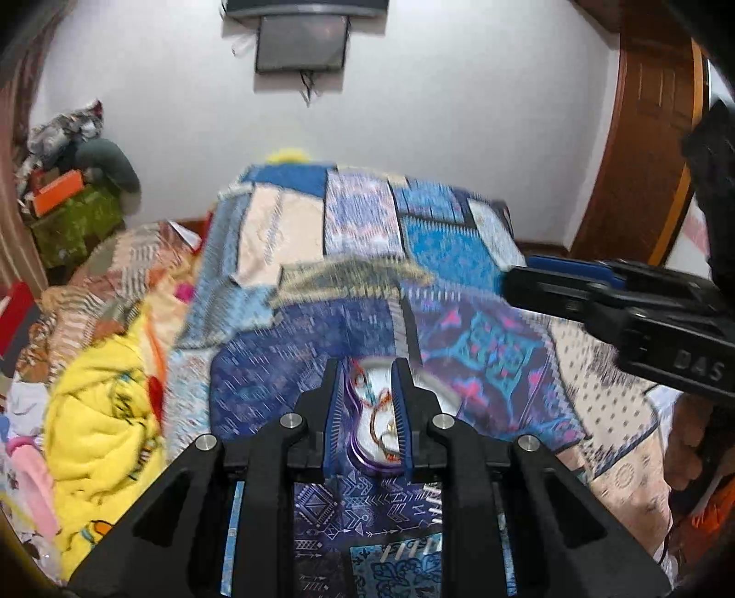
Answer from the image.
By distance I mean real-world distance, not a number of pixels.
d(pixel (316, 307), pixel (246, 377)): 108 millimeters
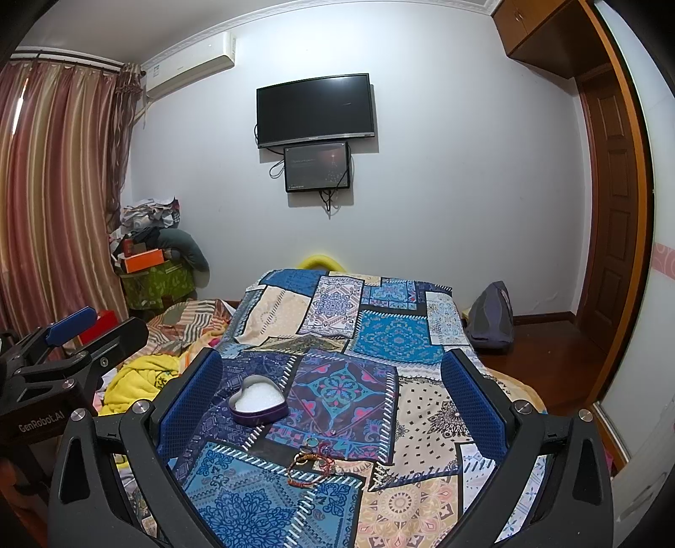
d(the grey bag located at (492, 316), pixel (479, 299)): 198 millimeters
